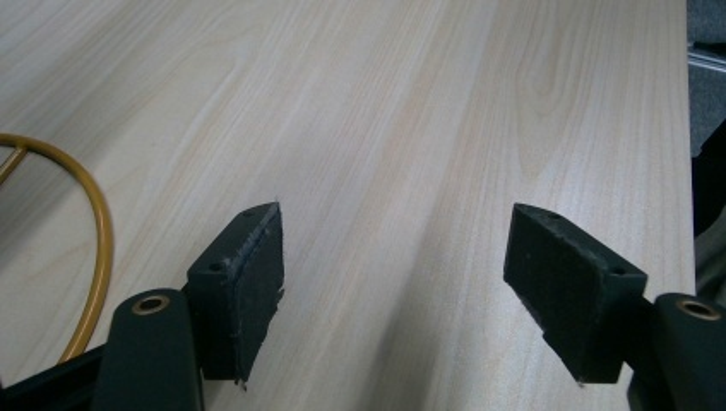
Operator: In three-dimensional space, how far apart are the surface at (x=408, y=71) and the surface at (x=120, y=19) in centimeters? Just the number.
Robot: 17.1
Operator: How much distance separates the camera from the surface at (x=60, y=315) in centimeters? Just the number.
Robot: 14.2
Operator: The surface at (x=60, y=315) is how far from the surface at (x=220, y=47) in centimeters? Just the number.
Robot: 15.0
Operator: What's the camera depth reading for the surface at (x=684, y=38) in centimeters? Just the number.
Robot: 21.0
